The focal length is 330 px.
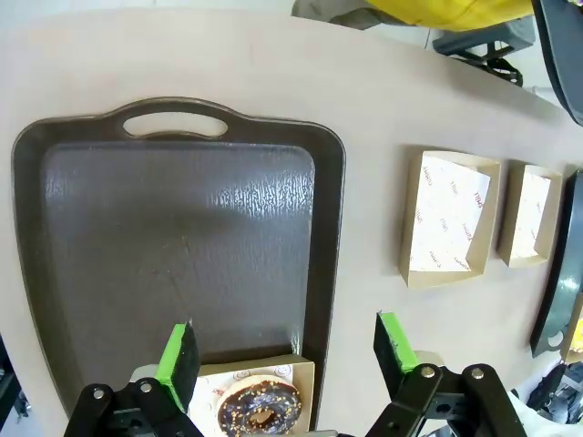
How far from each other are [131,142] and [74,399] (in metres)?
0.279

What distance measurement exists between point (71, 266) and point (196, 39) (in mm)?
228

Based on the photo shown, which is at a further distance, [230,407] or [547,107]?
[547,107]

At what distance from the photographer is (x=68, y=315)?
0.838 ft

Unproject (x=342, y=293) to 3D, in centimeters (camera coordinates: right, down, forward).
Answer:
(5.5, 7.5, 33.9)

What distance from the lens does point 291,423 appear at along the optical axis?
1.040 feet

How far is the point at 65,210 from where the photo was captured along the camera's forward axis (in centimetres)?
23.9

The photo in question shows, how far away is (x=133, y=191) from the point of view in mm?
255

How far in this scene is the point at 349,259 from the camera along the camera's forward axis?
33.3cm

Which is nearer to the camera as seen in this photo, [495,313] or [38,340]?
[38,340]

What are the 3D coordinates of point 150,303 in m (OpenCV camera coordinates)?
(-0.129, 0.075, 0.278)

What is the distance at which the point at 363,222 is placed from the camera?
329 mm

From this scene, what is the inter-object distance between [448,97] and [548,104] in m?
0.255

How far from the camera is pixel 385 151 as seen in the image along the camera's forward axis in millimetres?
319

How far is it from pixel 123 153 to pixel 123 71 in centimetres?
7.1

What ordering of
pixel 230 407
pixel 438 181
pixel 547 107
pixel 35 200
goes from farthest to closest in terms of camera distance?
pixel 547 107
pixel 438 181
pixel 230 407
pixel 35 200

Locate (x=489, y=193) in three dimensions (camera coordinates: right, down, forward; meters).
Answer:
(0.247, -0.036, 0.358)

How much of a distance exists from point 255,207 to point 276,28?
0.165m

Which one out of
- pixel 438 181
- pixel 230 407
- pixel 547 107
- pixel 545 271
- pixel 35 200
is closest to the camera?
pixel 35 200

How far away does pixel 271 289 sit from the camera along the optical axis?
1.017 feet

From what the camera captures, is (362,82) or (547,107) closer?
(362,82)

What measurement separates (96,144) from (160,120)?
0.196ft

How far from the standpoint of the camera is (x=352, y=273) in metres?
0.337
